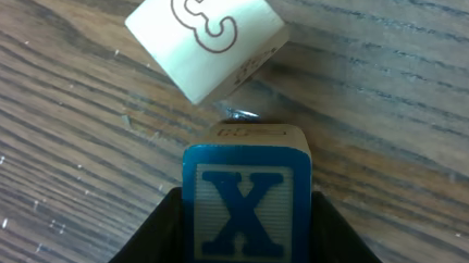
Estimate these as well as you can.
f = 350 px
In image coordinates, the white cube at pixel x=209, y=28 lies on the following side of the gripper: left.
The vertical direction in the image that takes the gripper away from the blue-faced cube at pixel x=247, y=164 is down.
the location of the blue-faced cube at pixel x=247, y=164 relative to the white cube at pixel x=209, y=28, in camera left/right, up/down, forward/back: 10 mm right, 32 mm down and 5 mm back
